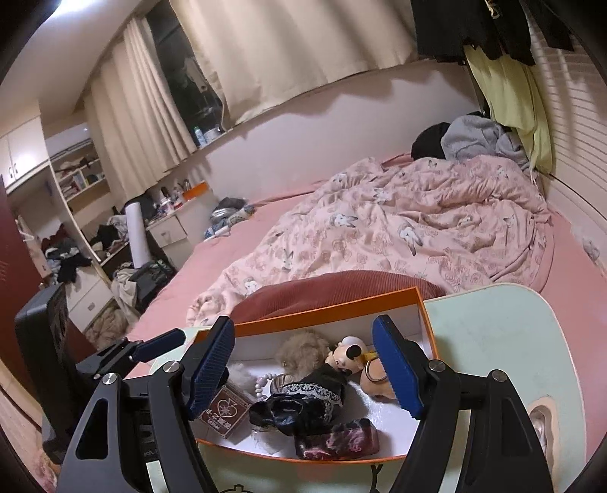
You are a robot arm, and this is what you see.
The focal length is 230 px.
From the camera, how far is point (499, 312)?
17.1 cm
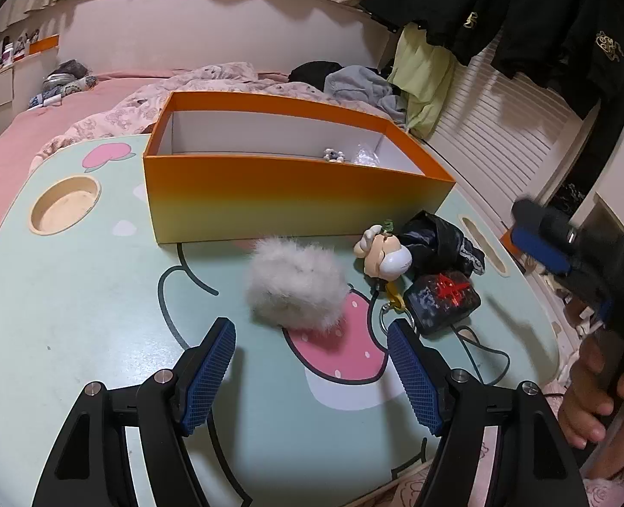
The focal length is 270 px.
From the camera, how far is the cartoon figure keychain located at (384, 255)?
16.6 cm
